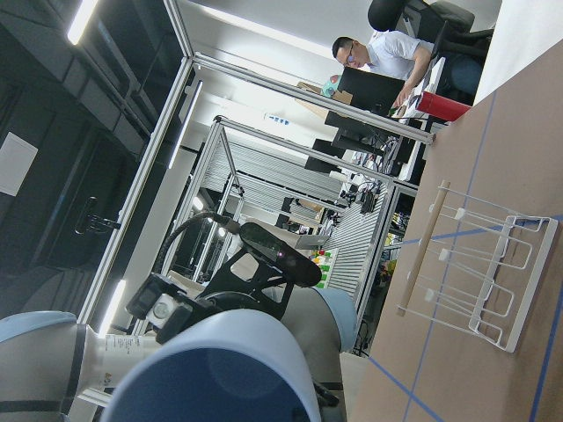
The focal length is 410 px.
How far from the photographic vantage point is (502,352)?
2.160ft

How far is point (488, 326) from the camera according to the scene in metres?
0.72

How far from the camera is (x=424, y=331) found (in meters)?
0.95

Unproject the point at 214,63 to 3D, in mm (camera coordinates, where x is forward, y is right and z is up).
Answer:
(1376, -229, 495)

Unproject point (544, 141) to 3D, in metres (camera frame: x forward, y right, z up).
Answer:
(0.757, 0.492, 0.128)

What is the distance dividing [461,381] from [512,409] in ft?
0.53

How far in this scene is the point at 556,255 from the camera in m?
0.61

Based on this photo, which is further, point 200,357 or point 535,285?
point 535,285

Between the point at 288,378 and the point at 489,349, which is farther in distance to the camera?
the point at 489,349

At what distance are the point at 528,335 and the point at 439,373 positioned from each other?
0.27 m

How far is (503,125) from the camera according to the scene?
3.038 feet

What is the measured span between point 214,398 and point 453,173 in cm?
103.1

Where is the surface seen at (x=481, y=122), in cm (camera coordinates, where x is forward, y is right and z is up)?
(103.6, 51.1, 22.2)

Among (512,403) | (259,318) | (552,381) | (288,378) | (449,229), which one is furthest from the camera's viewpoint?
(449,229)

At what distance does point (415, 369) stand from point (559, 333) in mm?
432

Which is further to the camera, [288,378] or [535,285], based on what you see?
[535,285]

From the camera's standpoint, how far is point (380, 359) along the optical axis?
1135mm

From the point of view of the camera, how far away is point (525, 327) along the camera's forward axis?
626 millimetres

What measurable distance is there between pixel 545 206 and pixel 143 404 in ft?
2.39

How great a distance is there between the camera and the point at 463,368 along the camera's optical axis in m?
0.75

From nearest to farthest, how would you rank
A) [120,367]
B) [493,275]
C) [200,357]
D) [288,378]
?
1. [288,378]
2. [200,357]
3. [120,367]
4. [493,275]

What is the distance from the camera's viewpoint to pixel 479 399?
67.3cm

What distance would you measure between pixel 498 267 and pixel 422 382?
313mm
